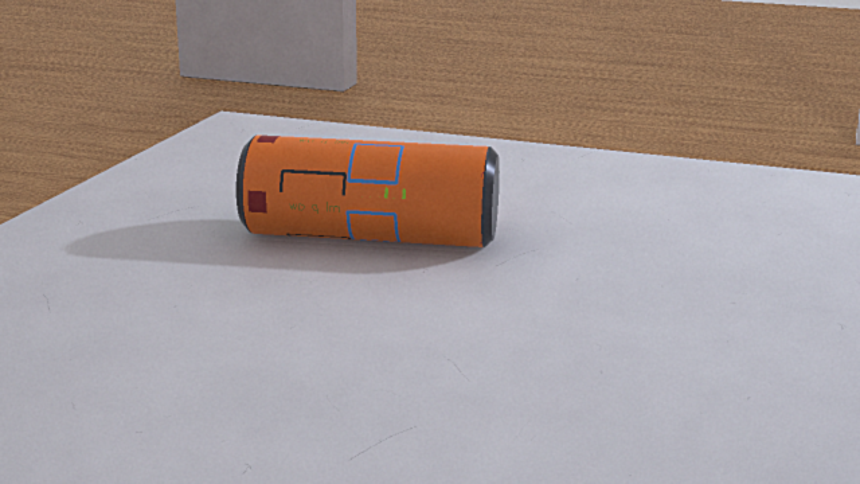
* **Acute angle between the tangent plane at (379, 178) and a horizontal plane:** 57°
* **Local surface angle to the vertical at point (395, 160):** 57°
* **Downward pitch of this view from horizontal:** 21°
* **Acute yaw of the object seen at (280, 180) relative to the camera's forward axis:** 82°
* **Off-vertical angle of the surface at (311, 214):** 14°
